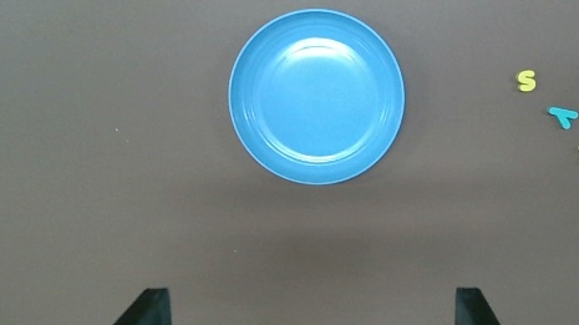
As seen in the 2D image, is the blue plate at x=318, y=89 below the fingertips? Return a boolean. False
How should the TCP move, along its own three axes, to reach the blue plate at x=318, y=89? Left: 2.2 cm, up: 5.9 cm, forward: 40.2 cm
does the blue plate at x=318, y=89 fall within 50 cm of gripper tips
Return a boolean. True
